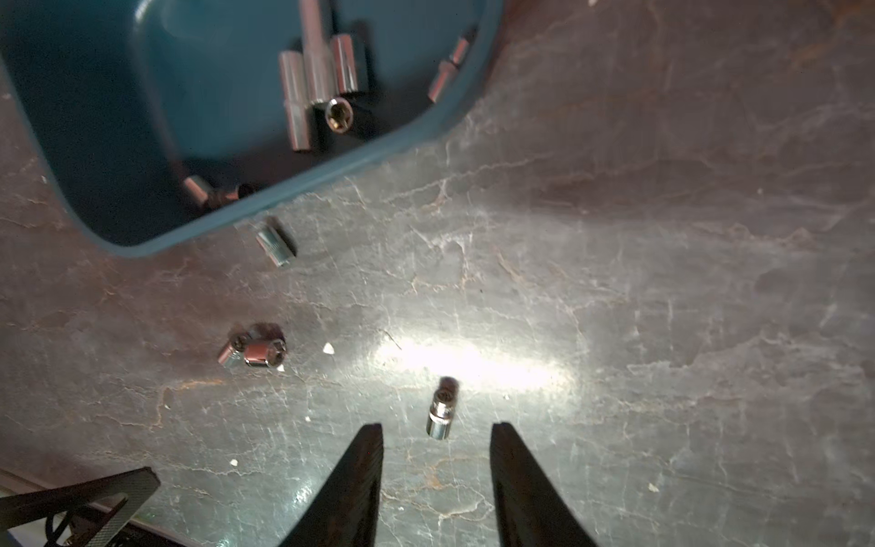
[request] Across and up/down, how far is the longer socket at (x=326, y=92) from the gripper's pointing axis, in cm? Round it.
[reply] You'd move 6 centimeters to the left and 9 centimeters up.
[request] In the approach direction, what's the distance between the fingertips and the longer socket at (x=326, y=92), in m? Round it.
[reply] About 0.12 meters, forward only.
